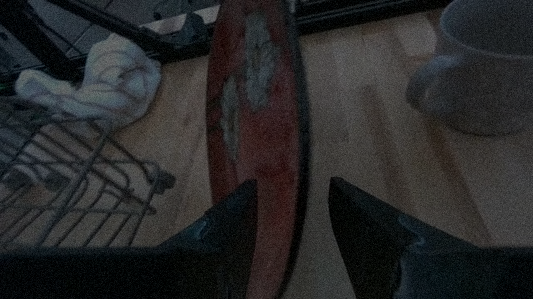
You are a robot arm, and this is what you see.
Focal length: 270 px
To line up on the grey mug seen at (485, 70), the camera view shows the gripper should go up.
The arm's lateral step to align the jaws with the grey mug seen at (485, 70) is 15.8 cm right.
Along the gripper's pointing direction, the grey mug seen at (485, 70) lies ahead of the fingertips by 11.8 cm.
